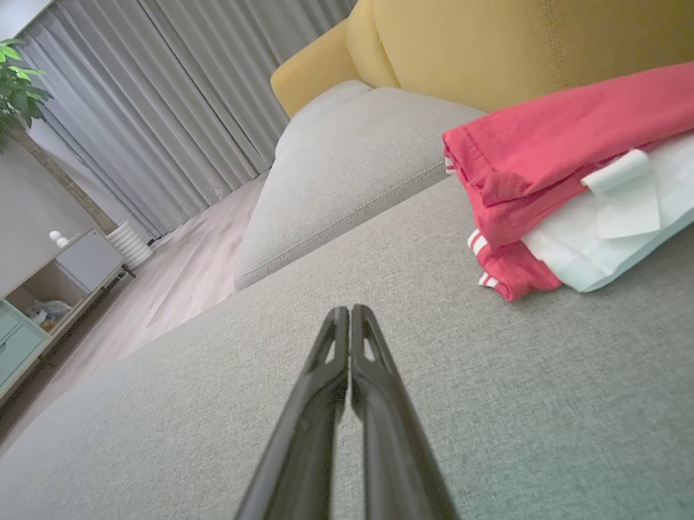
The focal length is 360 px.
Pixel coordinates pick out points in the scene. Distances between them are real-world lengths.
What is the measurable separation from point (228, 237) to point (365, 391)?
241.0cm

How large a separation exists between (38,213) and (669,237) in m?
3.661

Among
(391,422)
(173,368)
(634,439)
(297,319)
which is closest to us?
(391,422)

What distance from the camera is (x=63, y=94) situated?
10.648 ft

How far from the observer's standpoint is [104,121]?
11.066 ft

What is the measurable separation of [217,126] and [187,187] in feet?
2.276

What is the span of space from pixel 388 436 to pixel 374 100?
48.16 inches

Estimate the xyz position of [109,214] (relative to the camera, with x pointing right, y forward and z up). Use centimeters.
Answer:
(-217.3, 326.8, 41.9)

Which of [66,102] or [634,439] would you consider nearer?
[634,439]

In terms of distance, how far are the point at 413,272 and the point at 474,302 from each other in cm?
6.2

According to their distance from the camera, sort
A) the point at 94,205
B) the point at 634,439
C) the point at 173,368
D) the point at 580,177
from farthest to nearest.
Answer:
1. the point at 94,205
2. the point at 173,368
3. the point at 580,177
4. the point at 634,439

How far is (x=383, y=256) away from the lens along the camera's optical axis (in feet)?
1.012

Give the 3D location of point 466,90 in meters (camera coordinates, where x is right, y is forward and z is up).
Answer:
(0.242, 0.746, 0.342)

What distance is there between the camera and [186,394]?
0.963 ft

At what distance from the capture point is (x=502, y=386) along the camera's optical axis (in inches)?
6.36

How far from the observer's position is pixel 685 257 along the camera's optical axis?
0.548ft

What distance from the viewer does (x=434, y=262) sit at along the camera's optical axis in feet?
0.859

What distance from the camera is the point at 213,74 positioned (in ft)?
10.825

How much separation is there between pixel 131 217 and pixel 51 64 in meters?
1.443

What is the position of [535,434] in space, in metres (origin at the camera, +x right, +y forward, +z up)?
(0.077, 0.140, -0.072)

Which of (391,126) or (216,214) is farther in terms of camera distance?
(216,214)

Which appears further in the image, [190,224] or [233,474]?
[190,224]

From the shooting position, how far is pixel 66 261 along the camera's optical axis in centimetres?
236.6
